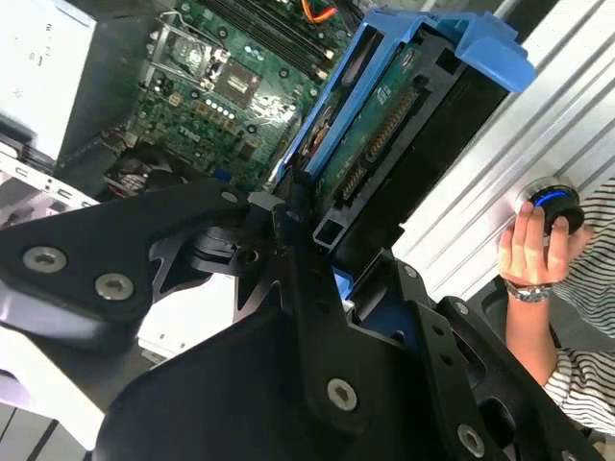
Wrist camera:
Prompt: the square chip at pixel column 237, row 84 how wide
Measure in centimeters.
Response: Somewhere near 4.0 cm.

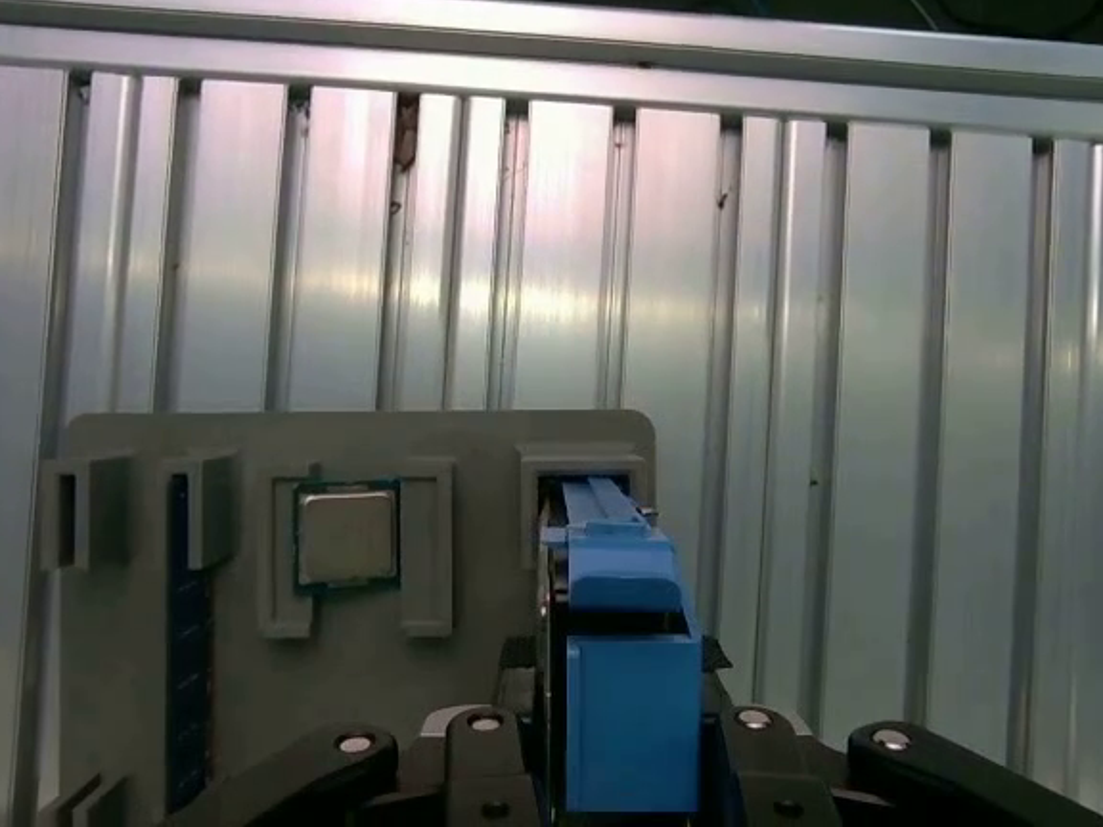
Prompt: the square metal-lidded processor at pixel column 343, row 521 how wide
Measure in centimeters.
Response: Somewhere near 3.2 cm.

